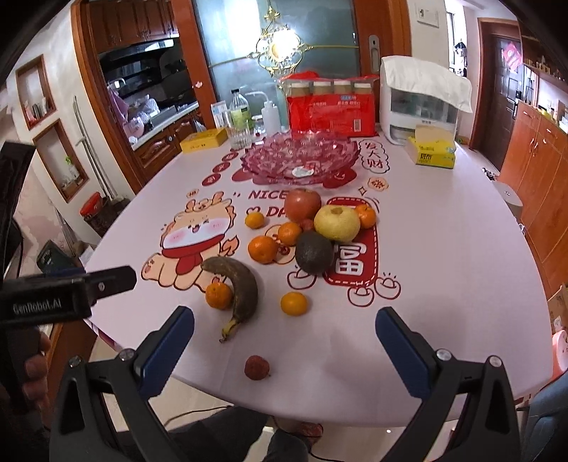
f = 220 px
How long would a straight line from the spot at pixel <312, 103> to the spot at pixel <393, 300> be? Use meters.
0.585 m
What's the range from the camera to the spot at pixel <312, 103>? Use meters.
0.555 m
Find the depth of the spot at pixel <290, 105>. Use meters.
0.578 m
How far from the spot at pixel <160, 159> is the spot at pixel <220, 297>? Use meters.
1.656 m
